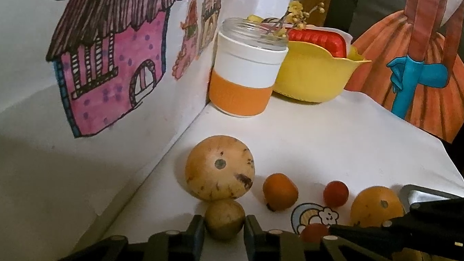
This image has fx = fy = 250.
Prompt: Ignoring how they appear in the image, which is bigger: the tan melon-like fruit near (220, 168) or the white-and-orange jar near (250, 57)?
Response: The white-and-orange jar.

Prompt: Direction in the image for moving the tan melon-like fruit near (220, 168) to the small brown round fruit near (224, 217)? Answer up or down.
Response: Down.

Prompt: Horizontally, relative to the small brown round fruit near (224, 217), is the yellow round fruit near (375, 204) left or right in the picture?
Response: Right.

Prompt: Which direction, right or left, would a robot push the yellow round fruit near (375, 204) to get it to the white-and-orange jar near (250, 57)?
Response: Left.

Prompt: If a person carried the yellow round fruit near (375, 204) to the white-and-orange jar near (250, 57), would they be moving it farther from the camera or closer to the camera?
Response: Farther.

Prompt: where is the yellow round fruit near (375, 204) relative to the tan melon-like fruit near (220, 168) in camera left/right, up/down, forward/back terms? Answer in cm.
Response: Right: 12.1 cm, down: 3.0 cm, forward: 0.2 cm.

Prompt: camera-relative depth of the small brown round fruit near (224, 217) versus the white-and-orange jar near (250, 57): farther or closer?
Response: Closer.

